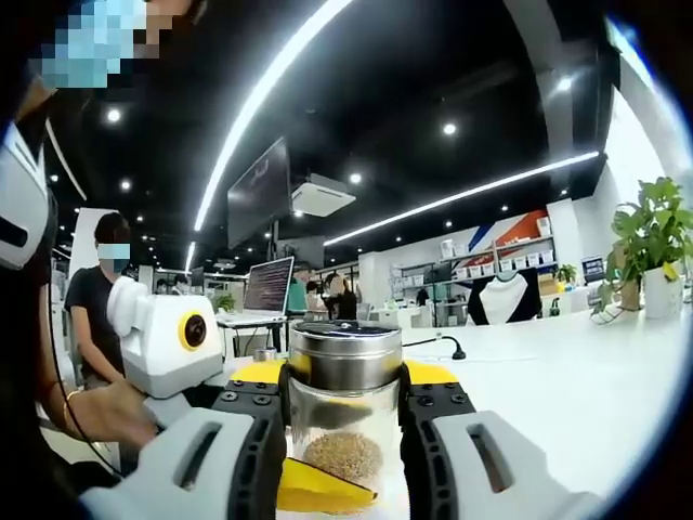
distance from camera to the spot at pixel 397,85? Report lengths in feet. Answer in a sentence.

The camera is 6.0 feet from the spot at pixel 397,85.

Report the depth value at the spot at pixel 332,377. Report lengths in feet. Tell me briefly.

0.3 feet, roughly.

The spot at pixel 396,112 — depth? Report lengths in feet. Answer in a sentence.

I'd estimate 7.3 feet.

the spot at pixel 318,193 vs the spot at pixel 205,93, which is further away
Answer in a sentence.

The farther one is the spot at pixel 318,193.

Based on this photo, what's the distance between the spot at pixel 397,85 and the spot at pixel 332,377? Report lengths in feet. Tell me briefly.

8.6 feet

